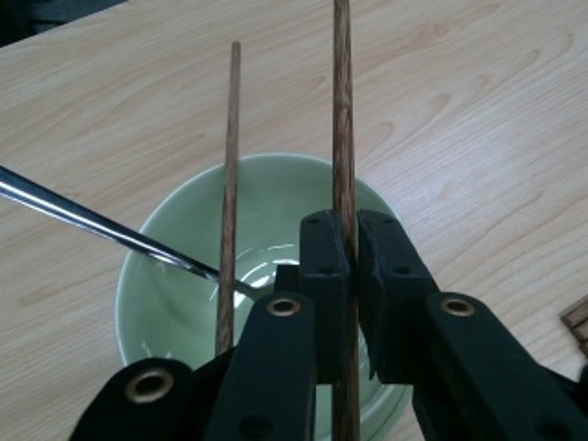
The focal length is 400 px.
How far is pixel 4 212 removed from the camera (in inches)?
10.53

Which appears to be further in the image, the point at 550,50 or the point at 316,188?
the point at 550,50

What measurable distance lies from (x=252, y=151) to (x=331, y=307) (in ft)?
0.677

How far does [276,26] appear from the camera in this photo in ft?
1.075

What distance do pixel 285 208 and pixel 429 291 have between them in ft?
0.426

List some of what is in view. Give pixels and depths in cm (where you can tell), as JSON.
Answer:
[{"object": "brown chopstick", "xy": [340, 111]}, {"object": "metal spoon", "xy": [28, 197], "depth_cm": 14.9}, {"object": "pale green bowl", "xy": [179, 228], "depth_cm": 18.4}]

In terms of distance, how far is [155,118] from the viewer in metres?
0.293

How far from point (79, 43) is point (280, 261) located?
0.269 meters

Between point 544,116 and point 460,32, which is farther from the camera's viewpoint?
point 460,32

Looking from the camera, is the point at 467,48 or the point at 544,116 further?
the point at 467,48

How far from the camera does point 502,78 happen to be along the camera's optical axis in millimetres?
284

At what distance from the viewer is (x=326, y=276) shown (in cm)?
8.0

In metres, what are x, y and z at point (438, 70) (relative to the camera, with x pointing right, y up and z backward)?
(0.107, 0.111, -0.292)

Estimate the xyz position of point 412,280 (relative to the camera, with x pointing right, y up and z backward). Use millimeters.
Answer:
(24, -12, -78)

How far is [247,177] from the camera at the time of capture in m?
0.188

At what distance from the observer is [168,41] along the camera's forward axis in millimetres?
330

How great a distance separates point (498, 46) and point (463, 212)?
0.494ft

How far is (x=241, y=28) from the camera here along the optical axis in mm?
330
